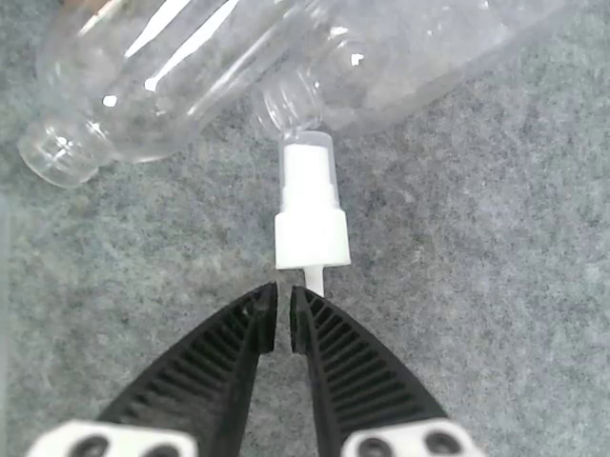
Q: distance from camera to the spot at pixel column 497, row 36?
a: 18 cm
b: 74 cm
c: 36 cm
d: 150 cm
A: a
Q: Determine whether the spot at pixel column 469, row 430 or the spot at pixel column 380, row 354 is closer to the camera.
a: the spot at pixel column 469, row 430
b: the spot at pixel column 380, row 354
A: b
Q: need distance the spot at pixel column 497, row 36 to the spot at pixel column 86, row 268
a: 18 cm
b: 12 cm
A: a
Q: Is the camera more than 24 cm away from the spot at pixel column 415, row 290?
a: Yes
b: No
A: b
